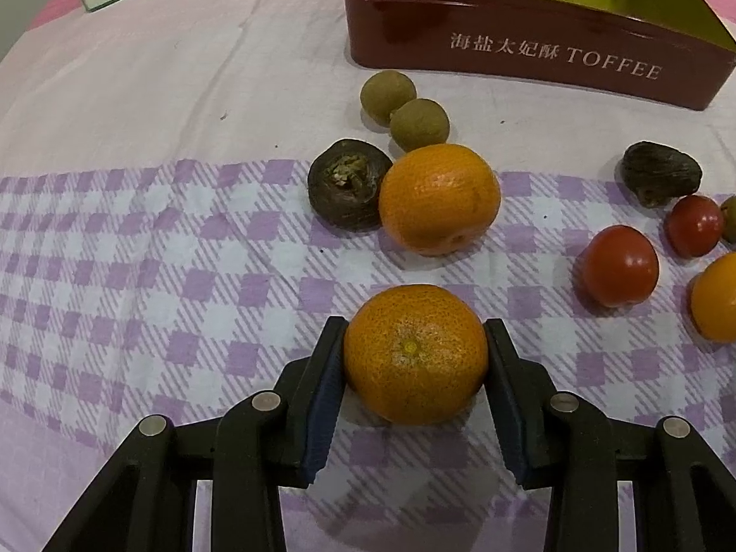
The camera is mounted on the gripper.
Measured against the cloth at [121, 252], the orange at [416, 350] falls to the right in the image.
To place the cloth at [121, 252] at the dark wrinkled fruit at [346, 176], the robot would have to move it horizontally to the right in the image.
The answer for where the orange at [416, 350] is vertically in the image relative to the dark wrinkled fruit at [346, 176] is down.
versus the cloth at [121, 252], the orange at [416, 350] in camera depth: closer
